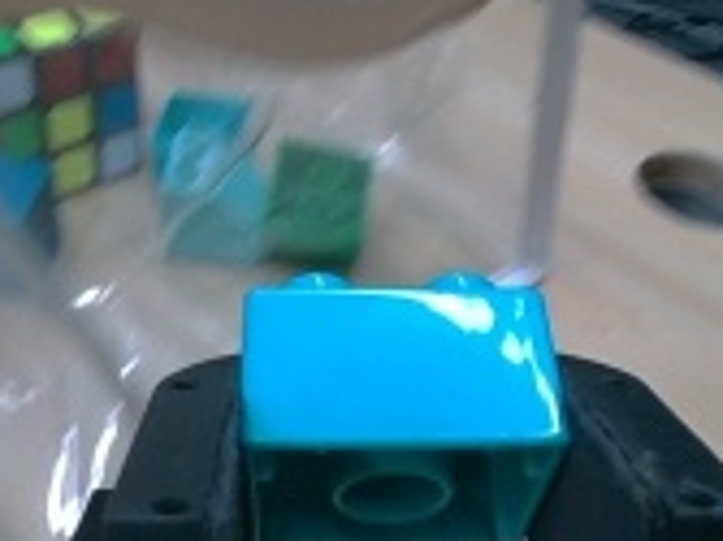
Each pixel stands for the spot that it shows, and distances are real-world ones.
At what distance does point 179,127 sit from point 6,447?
0.134m

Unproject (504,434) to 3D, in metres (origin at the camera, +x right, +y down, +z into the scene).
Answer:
(0.012, 0.014, 0.082)

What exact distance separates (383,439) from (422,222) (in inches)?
10.30

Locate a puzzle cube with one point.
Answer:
(54, 101)

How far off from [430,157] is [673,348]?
0.390 ft

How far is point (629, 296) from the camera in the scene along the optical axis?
1.063 feet

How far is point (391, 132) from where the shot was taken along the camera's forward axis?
0.381 m

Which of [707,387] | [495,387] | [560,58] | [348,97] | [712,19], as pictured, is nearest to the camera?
[495,387]

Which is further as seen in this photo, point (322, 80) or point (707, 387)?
point (322, 80)

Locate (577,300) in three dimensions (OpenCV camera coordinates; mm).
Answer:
(72, 11, 318)

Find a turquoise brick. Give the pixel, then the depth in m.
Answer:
(396, 413), 0.082 m

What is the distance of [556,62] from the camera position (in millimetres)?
272

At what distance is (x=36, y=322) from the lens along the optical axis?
0.926ft

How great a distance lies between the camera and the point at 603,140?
0.394 metres

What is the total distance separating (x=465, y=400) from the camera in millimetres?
83

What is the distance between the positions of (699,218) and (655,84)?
9.1cm

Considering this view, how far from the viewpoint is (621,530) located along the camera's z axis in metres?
0.074

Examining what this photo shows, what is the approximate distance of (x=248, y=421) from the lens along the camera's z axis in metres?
0.084

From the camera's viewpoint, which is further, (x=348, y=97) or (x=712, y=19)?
(x=712, y=19)
